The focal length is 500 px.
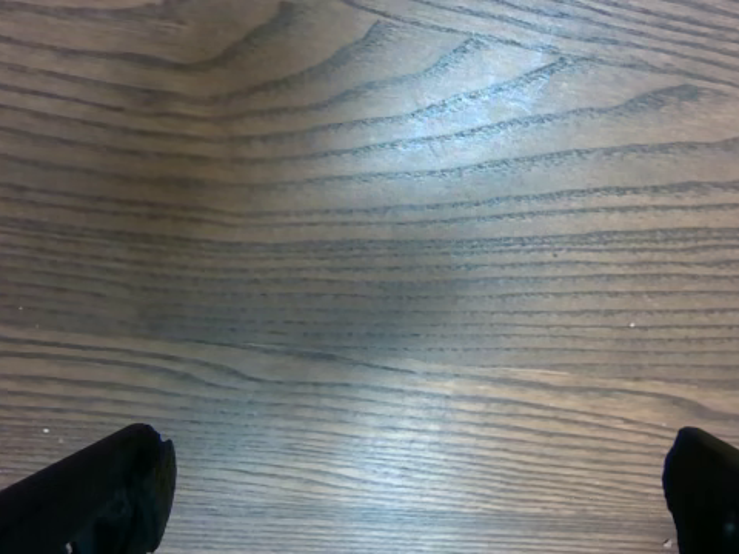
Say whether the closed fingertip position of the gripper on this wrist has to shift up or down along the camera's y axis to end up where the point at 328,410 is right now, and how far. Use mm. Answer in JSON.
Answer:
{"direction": "down", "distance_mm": 20}

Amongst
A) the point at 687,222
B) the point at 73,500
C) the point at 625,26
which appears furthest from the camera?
the point at 687,222

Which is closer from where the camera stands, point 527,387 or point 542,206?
point 542,206

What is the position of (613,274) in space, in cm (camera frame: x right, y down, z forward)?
(9.8, -0.1, 19.4)

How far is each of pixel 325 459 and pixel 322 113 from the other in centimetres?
13.9

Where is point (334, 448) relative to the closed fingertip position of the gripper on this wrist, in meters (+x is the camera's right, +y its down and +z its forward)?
(-0.020, 0.038, 0.115)

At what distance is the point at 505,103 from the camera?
17.3cm

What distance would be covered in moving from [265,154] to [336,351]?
0.08 m

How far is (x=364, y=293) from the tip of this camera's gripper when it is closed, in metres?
0.10

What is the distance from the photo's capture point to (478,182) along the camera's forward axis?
0.18 meters

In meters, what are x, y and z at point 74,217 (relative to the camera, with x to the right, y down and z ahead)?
(-0.101, -0.020, 0.178)

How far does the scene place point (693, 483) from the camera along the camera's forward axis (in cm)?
8.1

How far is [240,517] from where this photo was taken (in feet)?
0.72

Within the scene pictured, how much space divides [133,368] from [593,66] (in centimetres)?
20.2

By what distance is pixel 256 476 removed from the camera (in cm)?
21.2

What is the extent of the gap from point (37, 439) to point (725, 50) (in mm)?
298

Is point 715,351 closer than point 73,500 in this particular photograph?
No

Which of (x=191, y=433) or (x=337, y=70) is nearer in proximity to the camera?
(x=337, y=70)

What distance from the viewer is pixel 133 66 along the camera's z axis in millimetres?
165

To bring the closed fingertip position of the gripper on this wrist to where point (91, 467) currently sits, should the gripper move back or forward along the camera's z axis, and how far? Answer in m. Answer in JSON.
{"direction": "back", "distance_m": 0.017}

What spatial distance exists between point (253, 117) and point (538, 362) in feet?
0.47

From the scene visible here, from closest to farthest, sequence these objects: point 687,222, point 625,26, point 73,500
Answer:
point 73,500
point 625,26
point 687,222

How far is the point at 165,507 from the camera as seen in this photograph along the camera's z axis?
0.327 feet

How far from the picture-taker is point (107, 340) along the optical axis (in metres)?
0.19

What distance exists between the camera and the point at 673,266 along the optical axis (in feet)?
0.64

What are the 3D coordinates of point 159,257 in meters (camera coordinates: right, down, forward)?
(-0.075, -0.007, 0.183)

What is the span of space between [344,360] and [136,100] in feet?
0.38
